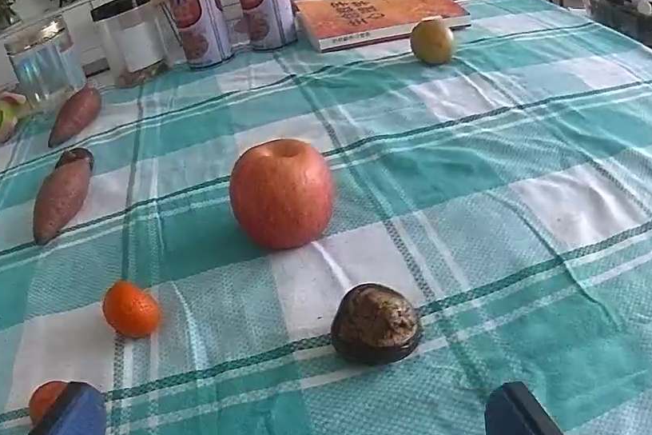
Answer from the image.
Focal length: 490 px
The red apple at (283, 185) less wide than 4.4 cm?
No
The red apple at (283, 185) — depth, in cm? A rough figure will do. Just the number.
28
Estimate depth: the book at (340, 21). Measure in cm. A rough figure will do. Just the number.
57
